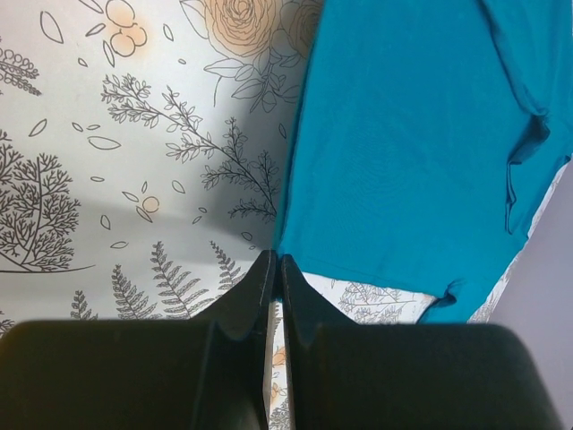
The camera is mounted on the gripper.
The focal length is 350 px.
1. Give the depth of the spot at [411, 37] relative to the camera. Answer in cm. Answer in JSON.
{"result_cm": 22.1}
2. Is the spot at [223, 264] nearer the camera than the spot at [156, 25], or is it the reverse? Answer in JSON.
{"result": "spot at [156, 25]"}
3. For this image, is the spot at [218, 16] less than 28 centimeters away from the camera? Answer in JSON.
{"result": true}
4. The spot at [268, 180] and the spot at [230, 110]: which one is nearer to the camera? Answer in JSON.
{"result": "spot at [230, 110]"}
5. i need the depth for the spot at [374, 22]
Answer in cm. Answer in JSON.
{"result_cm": 19.7}
